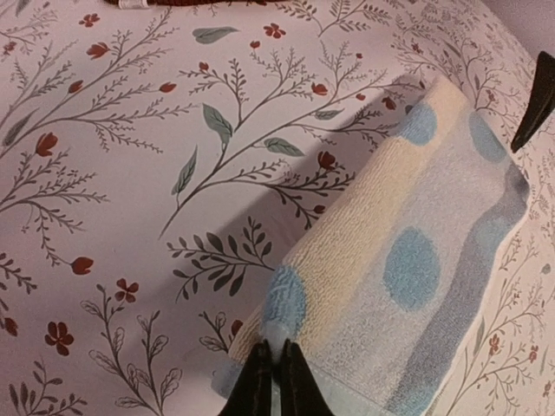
<question>Check which of the spot at pixel (166, 108) and the spot at pixel (64, 298) is farther from the camera. Tell me briefly.</question>
<answer>The spot at pixel (166, 108), it's more distant.</answer>
<question>How far is the spot at pixel (470, 181) away from the spot at pixel (167, 172)? Tell me briefly.</question>
<answer>It's about 19.7 cm.</answer>
<question>Find the distance between the spot at pixel (64, 298) and the spot at pixel (166, 108). Tell me briefly.</question>
<answer>They're about 11.6 cm apart.</answer>
